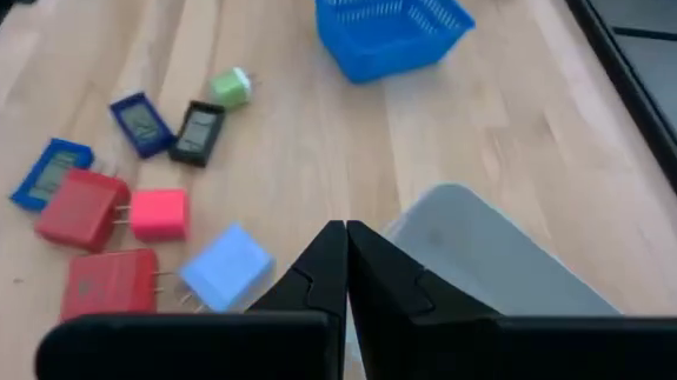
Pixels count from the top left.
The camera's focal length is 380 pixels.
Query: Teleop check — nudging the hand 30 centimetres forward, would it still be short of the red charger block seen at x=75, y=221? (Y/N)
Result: N
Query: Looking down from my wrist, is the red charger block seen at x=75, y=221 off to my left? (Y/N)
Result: Y
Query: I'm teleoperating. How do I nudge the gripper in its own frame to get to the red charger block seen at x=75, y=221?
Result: left 18.0 centimetres, then down 7.7 centimetres, then forward 14.9 centimetres
